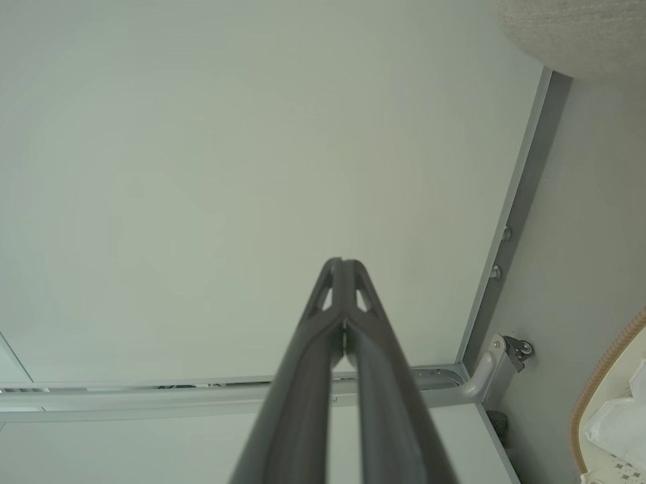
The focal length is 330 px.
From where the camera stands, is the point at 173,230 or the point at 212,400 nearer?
the point at 173,230

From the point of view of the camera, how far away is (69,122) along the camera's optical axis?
1.801 feet

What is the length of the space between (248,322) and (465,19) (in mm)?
741

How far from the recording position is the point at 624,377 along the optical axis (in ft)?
1.182

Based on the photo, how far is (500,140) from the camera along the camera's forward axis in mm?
608

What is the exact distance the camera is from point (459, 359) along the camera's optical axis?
911 millimetres

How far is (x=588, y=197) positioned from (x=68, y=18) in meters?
0.889

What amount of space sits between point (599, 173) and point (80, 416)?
3.883ft

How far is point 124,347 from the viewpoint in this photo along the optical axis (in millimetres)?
805

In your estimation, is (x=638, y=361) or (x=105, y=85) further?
(x=105, y=85)

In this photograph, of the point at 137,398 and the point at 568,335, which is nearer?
the point at 568,335

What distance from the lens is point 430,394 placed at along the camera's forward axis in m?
0.786

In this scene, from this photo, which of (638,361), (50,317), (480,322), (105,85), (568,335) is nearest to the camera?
(638,361)

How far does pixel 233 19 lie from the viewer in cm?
50.2

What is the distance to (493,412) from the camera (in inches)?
31.46

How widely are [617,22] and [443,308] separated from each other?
2.355ft

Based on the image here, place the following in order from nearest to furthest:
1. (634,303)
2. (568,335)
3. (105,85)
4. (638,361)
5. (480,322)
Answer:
1. (638,361)
2. (634,303)
3. (105,85)
4. (568,335)
5. (480,322)

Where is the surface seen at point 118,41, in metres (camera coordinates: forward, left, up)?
(0.505, 0.318, 0.312)

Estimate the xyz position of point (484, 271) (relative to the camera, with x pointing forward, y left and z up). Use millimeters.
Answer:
(762, -380, -71)

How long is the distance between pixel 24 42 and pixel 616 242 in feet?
3.200

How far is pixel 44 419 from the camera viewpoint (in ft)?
2.484

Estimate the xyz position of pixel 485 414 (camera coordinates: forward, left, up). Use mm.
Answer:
(761, -386, -411)

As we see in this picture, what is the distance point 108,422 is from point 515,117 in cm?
108.3
